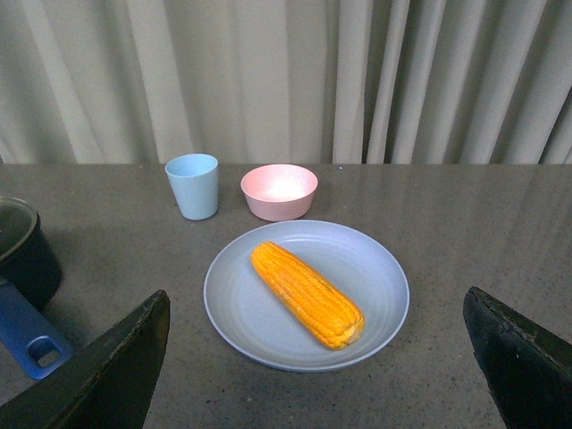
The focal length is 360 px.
Query: Down or up in the picture: which way must the corn go to end up at the lid?
Result: up
Query: Versus the lid, is the corn further right or further left in the image?
Result: right
Query: Which way must the plate at x=247, y=315 move to reach the lid, left or right?
Result: left
Query: Is the corn thinner than 20 mm in width? Return a boolean.
Result: false
Query: With the plate at x=247, y=315 as the fixed target, is the lid moved down or up in the image?
Result: down
